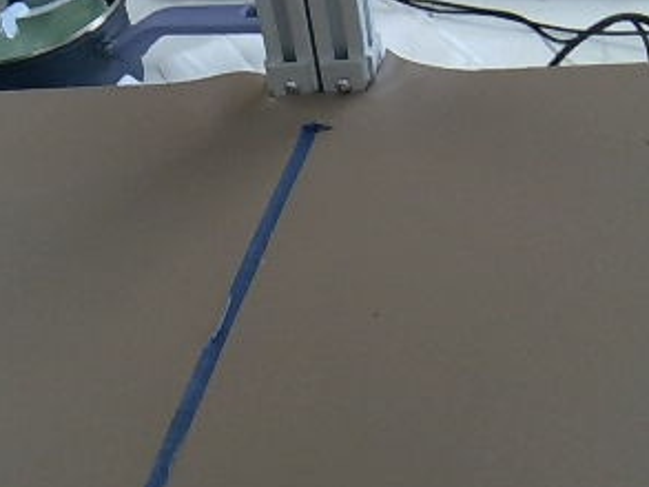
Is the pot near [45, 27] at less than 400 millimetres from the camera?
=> no
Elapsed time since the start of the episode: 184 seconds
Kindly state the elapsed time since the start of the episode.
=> The elapsed time is 184 seconds.
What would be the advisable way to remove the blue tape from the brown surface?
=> Lift one end of the tape and peel it back slowly at a low angle so that neither the tape nor the surface beneath tears.
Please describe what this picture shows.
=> The picture shows a brown surface with a strip of blue tape running across it, with a grey metal post, black cables and part of a dark container with a green interior at the far edge.
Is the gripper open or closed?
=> It cannot be determined from this view.
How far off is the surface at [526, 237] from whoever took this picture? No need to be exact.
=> about 524 millimetres
